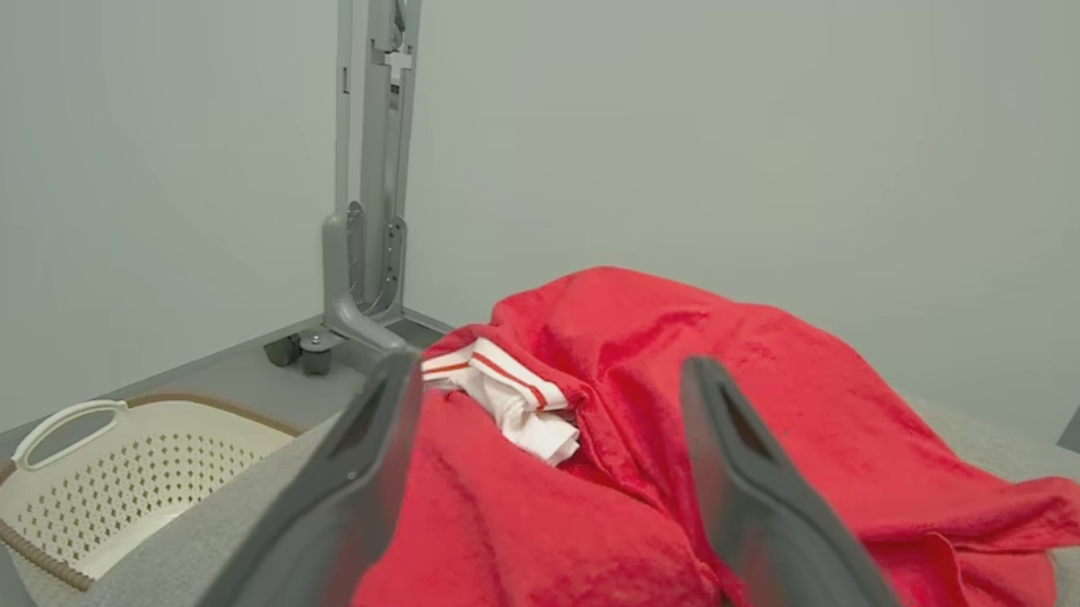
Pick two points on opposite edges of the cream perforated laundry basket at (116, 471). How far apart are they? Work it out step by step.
Actual size ~ 24.1 cm
Edge pixels: (12, 556), (206, 398)
Size in the image = sqrt((206 - 12)**2 + (556 - 398)**2) = 250 px
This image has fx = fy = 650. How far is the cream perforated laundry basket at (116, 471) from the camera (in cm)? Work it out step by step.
Depth = focal length * actual size / size in the image = 650 * 24.1 / 250 = 62.7 cm
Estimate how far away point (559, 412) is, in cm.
31.6
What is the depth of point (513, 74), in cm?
91.4
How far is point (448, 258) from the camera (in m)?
1.08
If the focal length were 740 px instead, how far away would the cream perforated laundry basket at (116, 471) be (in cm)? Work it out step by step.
Depth = focal length * actual size / size in the image = 740 * 24.1 / 250 = 71.3 cm
